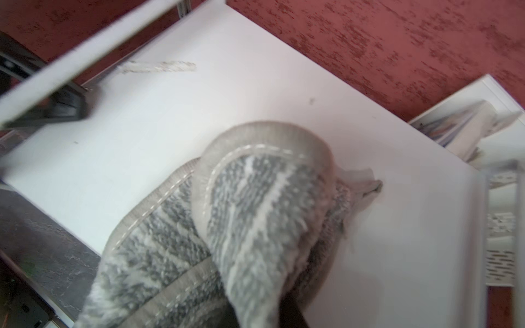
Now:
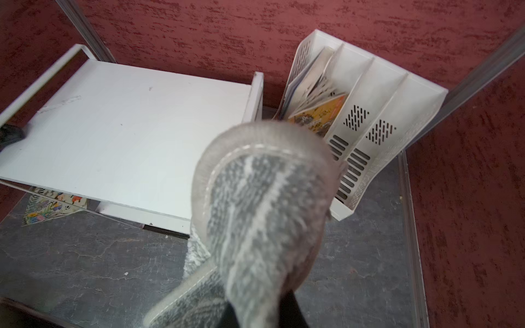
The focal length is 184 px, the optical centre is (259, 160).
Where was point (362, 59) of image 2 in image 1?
out of view
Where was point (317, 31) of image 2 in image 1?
[486, 77]
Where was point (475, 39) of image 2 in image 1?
out of view
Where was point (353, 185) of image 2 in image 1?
hidden
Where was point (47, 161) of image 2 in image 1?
[122, 194]
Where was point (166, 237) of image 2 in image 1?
hidden
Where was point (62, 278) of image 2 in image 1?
[61, 242]
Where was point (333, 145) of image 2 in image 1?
hidden
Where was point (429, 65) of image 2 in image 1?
out of view
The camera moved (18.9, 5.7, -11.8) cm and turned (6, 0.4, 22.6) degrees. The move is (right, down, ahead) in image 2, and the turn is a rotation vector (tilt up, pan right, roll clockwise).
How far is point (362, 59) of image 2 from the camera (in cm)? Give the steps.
Same point in image 1: out of view, so can't triangulate
Depth ≈ 45.1 cm
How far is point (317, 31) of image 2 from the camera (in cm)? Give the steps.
Same point in image 1: (486, 77)
Lens distortion: small, but non-square pixels can throw off triangulation
Depth ≈ 47.8 cm
